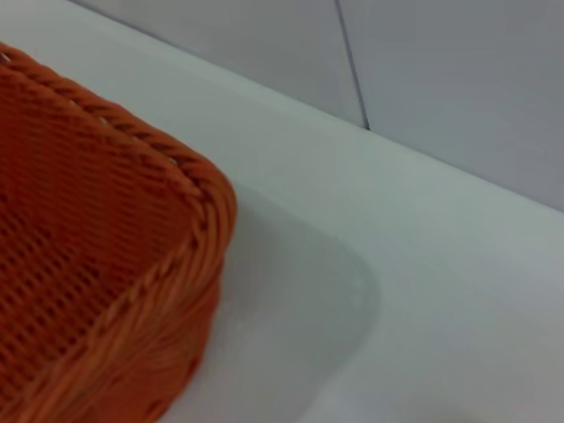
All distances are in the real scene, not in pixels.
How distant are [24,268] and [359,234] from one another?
0.170 m

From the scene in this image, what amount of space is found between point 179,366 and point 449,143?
0.517 ft

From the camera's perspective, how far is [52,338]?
1.137 feet

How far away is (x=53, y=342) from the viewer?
13.58 inches

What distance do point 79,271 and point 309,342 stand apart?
126mm

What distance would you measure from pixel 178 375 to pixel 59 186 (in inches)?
4.79

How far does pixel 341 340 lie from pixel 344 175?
94mm

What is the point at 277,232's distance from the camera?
1.181 ft

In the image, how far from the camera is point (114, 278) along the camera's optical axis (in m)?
0.359

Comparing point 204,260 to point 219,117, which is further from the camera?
point 219,117

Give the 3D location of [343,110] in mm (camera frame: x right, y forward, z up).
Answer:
(32, 389, 53)

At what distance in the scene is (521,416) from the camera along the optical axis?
27.4 cm

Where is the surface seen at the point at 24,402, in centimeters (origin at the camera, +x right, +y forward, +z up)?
(-7.6, 21.9, -5.6)

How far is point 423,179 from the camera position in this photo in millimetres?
359

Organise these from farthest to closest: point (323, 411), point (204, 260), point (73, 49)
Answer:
point (73, 49) → point (323, 411) → point (204, 260)

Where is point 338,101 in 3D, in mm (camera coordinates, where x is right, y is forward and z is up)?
(29, 386, 57)

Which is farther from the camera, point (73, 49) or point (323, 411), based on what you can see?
point (73, 49)

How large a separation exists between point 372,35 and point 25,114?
0.541ft

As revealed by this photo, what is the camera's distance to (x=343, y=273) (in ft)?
1.097

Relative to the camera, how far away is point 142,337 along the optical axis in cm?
23.3

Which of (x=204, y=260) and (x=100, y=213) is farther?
(x=100, y=213)

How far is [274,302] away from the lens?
1.094ft

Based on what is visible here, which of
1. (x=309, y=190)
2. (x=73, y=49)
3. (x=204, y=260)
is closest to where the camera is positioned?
(x=204, y=260)
